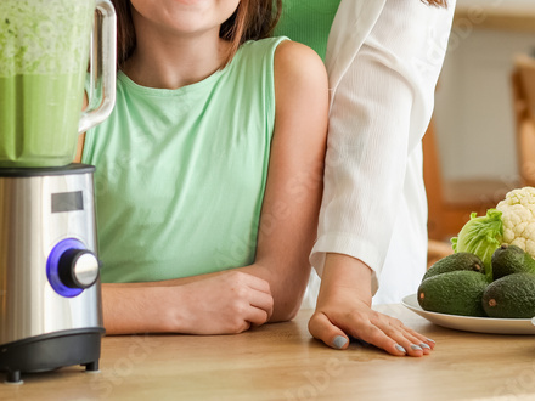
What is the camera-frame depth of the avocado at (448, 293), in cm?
259.7
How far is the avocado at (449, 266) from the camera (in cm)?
266.0
